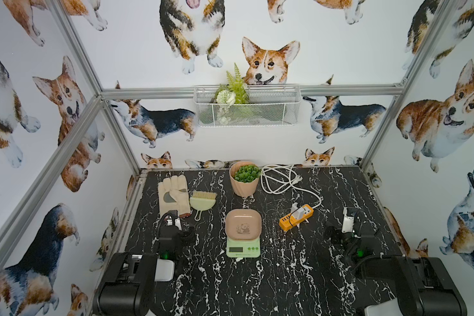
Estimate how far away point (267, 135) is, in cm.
114.2
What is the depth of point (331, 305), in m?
0.82
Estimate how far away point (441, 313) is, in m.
0.44
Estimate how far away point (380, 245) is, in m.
0.97
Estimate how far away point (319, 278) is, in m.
0.88
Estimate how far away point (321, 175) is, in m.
1.22
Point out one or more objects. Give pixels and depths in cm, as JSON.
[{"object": "white power strip cord", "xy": [275, 178], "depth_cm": 115.0}, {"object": "pink plant pot", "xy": [247, 190], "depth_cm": 108.0}, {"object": "green artificial plant", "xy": [245, 174], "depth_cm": 102.7}]
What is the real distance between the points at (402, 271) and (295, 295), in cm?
43.2
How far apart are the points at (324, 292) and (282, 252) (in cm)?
20.2
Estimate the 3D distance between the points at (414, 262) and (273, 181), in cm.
70.4
